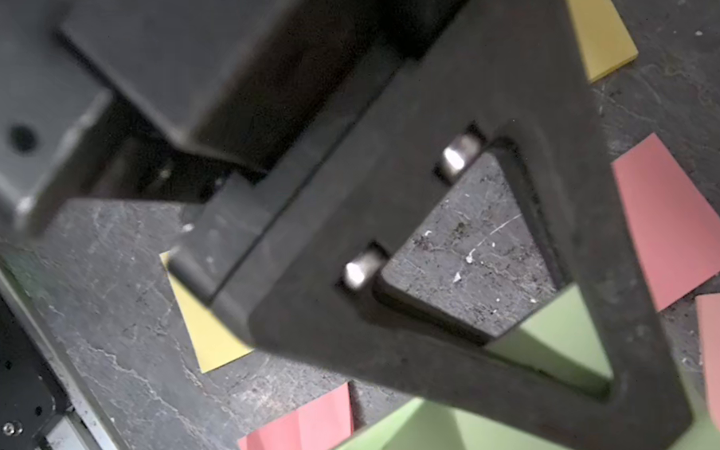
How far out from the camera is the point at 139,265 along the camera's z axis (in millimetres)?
375

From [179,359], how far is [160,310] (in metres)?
0.03

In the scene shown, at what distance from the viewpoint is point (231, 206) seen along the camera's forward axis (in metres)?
0.08

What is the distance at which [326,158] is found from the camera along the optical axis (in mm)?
77

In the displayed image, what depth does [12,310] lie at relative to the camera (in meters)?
0.40

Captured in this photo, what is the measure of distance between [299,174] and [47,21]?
0.03m

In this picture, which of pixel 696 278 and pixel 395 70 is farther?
pixel 696 278

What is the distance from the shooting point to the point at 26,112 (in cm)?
6.0

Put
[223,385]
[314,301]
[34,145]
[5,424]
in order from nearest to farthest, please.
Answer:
[34,145], [314,301], [223,385], [5,424]

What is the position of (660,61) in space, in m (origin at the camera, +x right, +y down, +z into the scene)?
(0.164, -0.081, 0.291)

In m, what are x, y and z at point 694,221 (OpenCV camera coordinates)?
(0.173, -0.002, 0.265)

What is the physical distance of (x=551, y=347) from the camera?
3.62 inches

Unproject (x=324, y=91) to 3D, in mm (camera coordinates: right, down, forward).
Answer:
(-4, -16, 75)

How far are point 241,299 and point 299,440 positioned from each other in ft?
0.83

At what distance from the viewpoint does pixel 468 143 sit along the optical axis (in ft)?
0.26

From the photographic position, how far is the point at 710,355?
249 mm

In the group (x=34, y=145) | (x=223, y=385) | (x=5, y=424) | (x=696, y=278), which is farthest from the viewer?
(x=5, y=424)

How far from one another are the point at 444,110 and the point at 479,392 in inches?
1.69

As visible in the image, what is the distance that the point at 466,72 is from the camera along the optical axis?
0.07 metres

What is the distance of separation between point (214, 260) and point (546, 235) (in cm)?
5.6

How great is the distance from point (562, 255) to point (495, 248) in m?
0.22

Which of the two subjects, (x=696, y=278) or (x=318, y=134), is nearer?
(x=318, y=134)

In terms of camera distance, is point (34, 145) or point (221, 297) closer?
point (34, 145)
